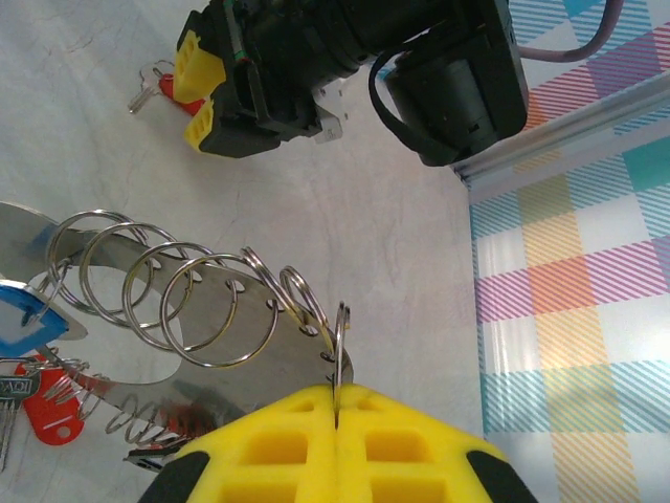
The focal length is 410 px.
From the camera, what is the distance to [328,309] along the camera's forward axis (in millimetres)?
402

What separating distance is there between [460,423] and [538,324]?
0.719 ft

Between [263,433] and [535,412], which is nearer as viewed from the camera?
[263,433]

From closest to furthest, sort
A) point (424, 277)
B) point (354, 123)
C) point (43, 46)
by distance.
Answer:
point (43, 46) → point (354, 123) → point (424, 277)

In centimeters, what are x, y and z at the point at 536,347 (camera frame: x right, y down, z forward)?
(31.7, 14.5, 62.8)

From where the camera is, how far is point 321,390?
0.284 ft

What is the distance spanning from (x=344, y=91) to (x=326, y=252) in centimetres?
24.5

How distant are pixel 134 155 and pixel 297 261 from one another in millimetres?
165

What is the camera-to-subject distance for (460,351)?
1.957ft

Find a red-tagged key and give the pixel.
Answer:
(47,420)

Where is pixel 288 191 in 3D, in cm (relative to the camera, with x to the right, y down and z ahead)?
(-4.1, -6.0, 40.4)

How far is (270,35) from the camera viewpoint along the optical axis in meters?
0.23

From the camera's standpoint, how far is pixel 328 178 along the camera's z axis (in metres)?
0.46

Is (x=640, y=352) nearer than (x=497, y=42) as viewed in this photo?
No

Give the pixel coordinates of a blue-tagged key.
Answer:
(26,313)

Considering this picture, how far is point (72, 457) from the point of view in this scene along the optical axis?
21.6cm

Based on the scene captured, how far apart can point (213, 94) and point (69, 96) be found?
0.326 ft

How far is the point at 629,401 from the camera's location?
522 mm

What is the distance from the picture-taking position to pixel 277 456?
0.07 m

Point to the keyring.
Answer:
(262, 334)
